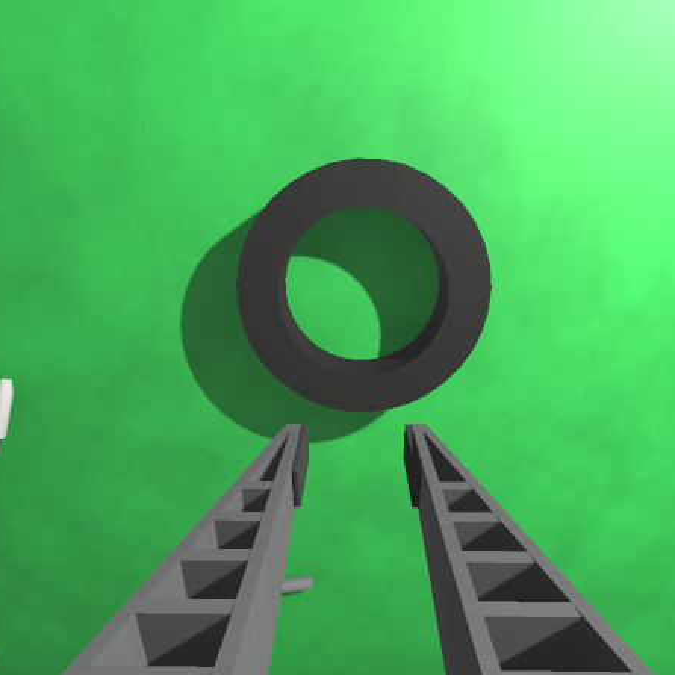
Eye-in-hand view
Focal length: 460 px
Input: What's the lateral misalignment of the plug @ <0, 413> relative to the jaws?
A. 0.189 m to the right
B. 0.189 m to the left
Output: B. 0.189 m to the left
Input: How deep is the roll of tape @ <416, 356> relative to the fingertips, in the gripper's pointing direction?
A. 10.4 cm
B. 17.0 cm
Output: A. 10.4 cm
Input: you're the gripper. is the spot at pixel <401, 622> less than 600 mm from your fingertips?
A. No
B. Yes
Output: B. Yes
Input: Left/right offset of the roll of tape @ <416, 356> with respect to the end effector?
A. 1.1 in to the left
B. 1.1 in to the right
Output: B. 1.1 in to the right
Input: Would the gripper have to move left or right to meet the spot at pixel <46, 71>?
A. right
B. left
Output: B. left
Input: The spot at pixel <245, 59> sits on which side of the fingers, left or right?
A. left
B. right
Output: A. left
